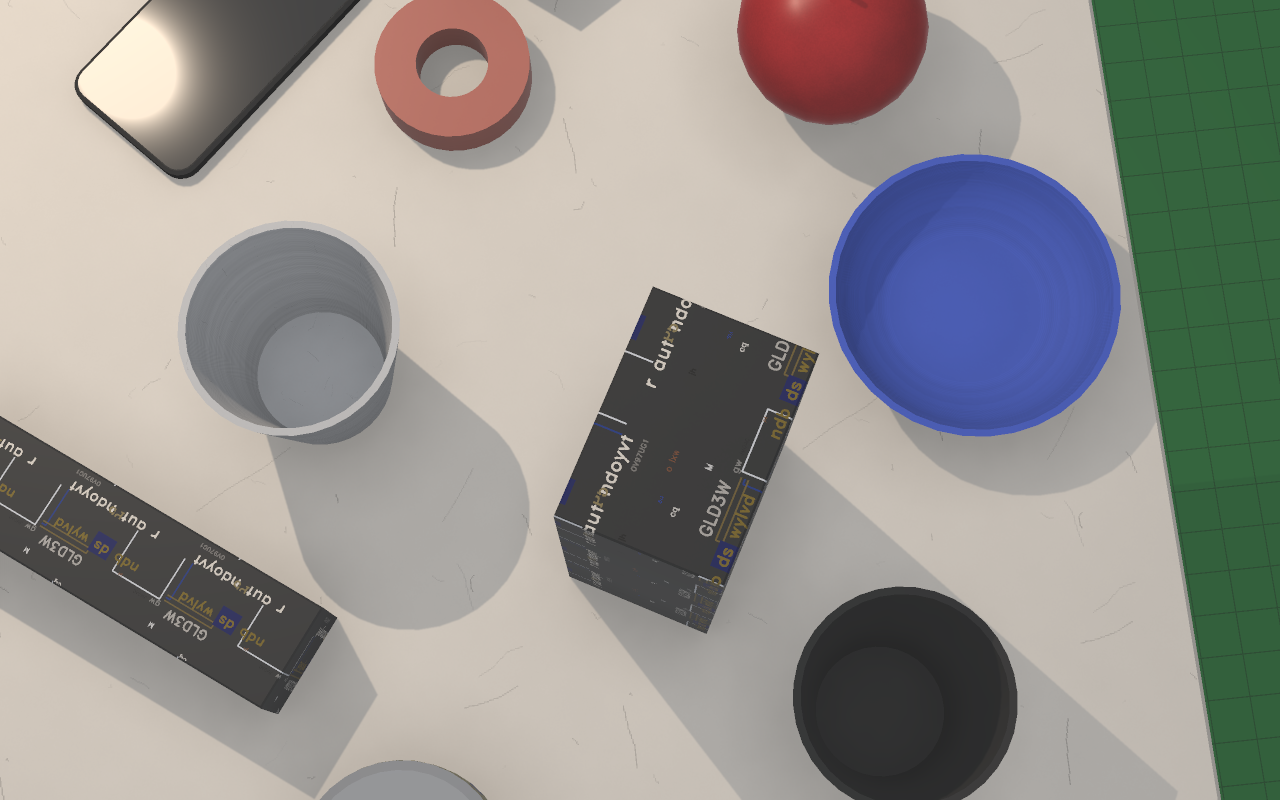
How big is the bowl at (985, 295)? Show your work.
Actual size ≈ 12.3 cm
Endpoints: (829, 295), (1120, 295)
Size in pixels = 1120 - 829 = 291 px
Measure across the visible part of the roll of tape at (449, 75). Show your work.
Actual size ≈ 6.9 cm
Endpoints: (375, 75), (531, 75)
Size in pixels = 531 - 375 = 156 px
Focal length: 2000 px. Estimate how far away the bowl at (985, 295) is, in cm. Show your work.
Depth = focal length · actual size / size in pixels = 2000 · 12.3 / 291 = 84.5 cm
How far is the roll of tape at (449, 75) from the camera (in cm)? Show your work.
Depth = focal length · actual size / size in pixels = 2000 · 6.9 / 156 = 88.5 cm
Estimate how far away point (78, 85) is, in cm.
89.0
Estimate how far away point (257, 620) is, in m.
0.81
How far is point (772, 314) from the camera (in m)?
0.88
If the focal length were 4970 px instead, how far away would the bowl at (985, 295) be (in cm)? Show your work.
Depth = focal length · actual size / size in pixels = 4970 · 12.3 / 291 = 210.1 cm
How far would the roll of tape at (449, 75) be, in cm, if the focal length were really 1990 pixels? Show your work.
Depth = focal length · actual size / size in pixels = 1990 · 6.9 / 156 = 88.0 cm
